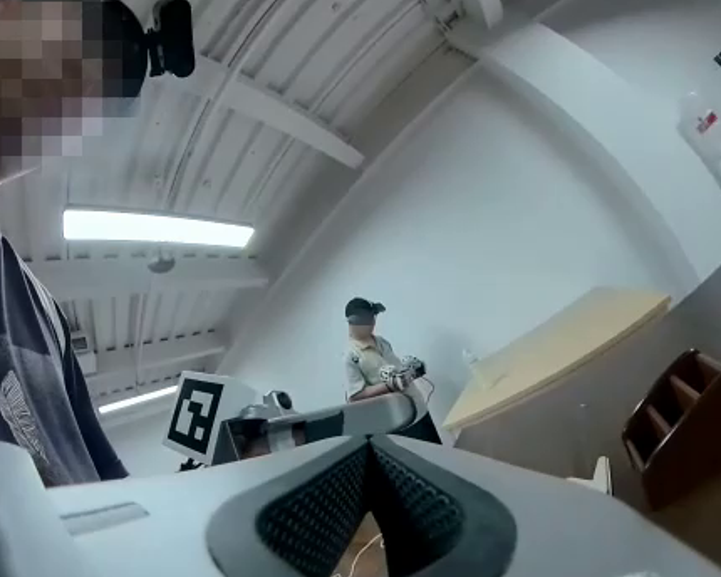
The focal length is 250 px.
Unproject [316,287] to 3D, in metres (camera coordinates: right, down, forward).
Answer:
(-0.448, -0.011, 2.543)

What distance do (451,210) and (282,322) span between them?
213.4 centimetres

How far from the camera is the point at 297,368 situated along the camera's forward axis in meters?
2.785

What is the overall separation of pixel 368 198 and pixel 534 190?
132.0cm

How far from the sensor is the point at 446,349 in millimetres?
1866

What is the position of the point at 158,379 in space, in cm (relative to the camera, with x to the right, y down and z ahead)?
(-342.4, 145.4, 350.0)

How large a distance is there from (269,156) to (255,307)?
1792mm

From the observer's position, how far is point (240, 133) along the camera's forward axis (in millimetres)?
1600

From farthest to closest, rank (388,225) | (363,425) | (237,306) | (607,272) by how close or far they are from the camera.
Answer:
(237,306) > (388,225) > (607,272) > (363,425)

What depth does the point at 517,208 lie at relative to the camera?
5.110ft

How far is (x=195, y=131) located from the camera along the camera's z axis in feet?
4.557

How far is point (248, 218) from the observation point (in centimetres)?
230.9

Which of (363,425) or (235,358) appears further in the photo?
(235,358)

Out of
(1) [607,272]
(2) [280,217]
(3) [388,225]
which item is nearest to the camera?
(1) [607,272]

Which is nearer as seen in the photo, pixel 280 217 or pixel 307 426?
pixel 307 426

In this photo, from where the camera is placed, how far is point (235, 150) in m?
1.687

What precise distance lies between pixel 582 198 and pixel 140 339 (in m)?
4.087

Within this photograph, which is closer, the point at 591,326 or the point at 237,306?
the point at 591,326

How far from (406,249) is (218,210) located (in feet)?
5.341

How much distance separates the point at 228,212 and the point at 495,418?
240.0 cm

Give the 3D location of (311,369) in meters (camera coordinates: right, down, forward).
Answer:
(-0.548, 0.883, 2.663)

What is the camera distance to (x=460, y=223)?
5.860ft

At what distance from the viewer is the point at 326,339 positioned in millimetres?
2514
